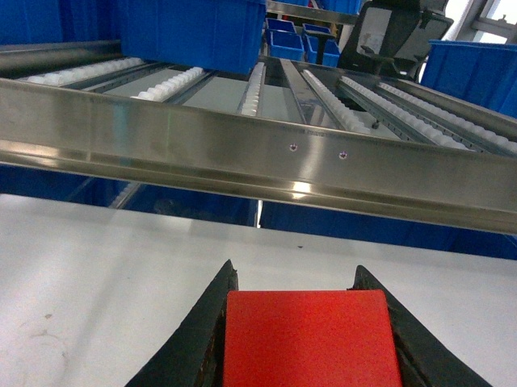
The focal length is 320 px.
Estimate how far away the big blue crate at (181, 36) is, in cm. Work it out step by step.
Actual size ≈ 33.6 cm
Edge pixels: (121, 36), (260, 36)
Size in pixels = 260 - 121 = 139 px
Distance from the camera = focal length · actual size / size in pixels = 320 · 33.6 / 139 = 77.4 cm
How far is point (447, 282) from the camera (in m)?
0.453
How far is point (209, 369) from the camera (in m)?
0.070
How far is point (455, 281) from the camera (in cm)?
45.6
